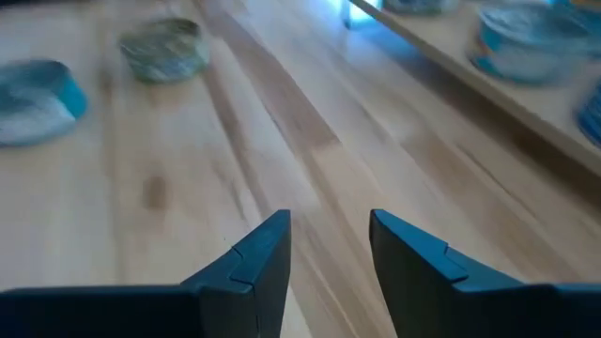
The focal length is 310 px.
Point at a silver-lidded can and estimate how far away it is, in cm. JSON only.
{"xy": [163, 47], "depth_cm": 31.4}
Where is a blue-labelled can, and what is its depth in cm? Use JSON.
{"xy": [529, 47], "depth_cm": 22.3}
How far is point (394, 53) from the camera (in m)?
0.37
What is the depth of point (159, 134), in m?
0.27
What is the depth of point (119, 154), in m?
0.25
